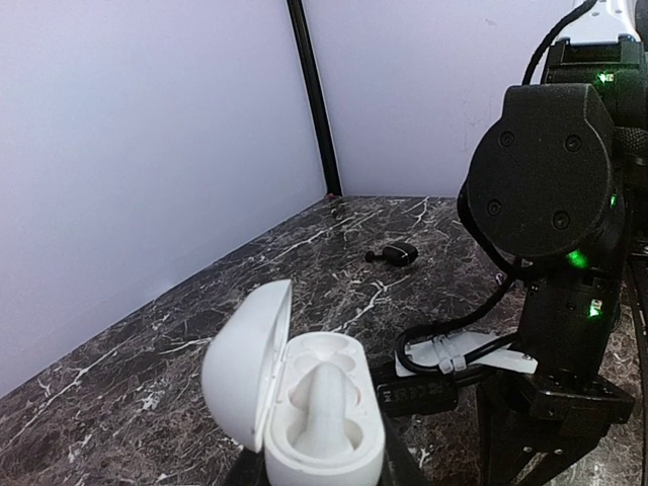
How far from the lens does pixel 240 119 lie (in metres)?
0.751

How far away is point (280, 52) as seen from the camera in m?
0.823

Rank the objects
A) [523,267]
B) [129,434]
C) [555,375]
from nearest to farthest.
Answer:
1. [555,375]
2. [523,267]
3. [129,434]

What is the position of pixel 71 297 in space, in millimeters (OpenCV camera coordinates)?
(-417, 90, 488)

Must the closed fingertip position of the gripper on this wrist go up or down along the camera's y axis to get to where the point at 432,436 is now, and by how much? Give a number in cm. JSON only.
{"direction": "down", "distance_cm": 10.1}

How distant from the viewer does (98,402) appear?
0.341m

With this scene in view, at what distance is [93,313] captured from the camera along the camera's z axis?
52.1cm

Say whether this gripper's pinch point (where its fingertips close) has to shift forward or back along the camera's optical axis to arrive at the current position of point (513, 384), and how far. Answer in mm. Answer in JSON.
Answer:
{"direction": "forward", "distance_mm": 59}

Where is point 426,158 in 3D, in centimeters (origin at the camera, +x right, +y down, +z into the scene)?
(27.9, -21.6, 82.7)

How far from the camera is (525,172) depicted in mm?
106

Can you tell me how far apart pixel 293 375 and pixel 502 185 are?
9.7 centimetres

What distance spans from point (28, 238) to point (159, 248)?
10.03 inches

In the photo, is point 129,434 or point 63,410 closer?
point 129,434

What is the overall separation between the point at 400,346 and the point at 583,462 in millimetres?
188

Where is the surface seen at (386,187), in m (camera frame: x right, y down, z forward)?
(0.195, -0.156, 0.940)

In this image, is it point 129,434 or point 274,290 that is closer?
point 274,290

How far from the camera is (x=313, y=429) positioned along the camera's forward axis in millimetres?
58

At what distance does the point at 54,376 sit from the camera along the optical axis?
1.306ft

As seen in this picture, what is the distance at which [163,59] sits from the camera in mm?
578

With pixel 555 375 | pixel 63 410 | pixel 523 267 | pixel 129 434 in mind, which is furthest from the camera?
pixel 63 410

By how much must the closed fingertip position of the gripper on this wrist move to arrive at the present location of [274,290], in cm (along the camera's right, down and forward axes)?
(-1.4, -4.1, 0.5)

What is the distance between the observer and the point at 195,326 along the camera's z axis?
475 millimetres

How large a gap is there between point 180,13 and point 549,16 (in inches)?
30.43

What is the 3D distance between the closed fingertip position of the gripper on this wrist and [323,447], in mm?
42

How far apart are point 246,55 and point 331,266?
55.4 centimetres

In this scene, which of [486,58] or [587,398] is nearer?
[587,398]

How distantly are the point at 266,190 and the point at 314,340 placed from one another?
75.9 cm
